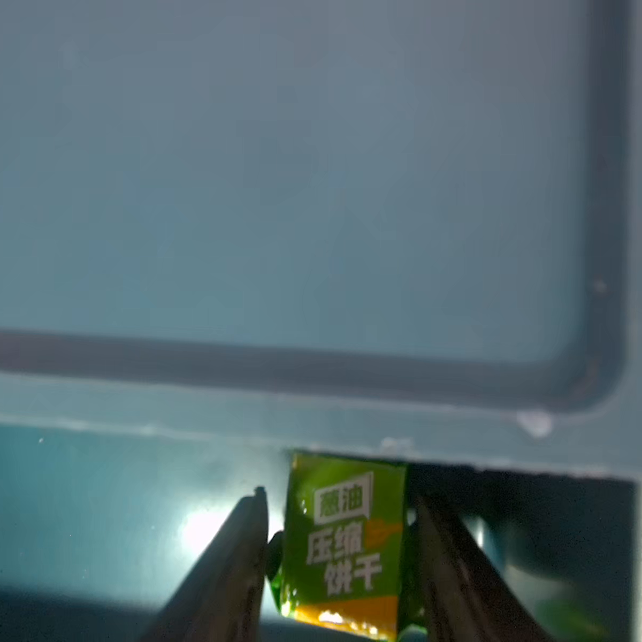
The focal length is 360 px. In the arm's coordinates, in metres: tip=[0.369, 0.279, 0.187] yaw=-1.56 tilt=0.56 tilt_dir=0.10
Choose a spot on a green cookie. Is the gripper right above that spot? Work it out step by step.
Green cookie: pixel (343, 540)
Going straight down, the gripper lands at: (340, 520)
Error right in the picture ≈ 0.001 m
Error up in the picture ≈ 0.001 m
Picture right, in the arm's axes = (cos(yaw), sin(yaw)) = (cos(-1.56), sin(-1.56)) = (0.011, -1.000)
Picture up, in the arm's axes = (-sin(yaw), cos(yaw)) = (1.000, 0.011)
Move = error right × picture right + error up × picture up = 0.001 × (0.011, -1.000) + 0.001 × (1.000, 0.011) = (0.001, -0.001) m
Target = tip + move = (0.369, 0.279) + (0.001, -0.001) = (0.370, 0.278) m
Distance to move = √(0.001² + (-0.001)²) = 0.001 m
Lined up (within 0.02 m)? 0.001 < 0.02, so yes
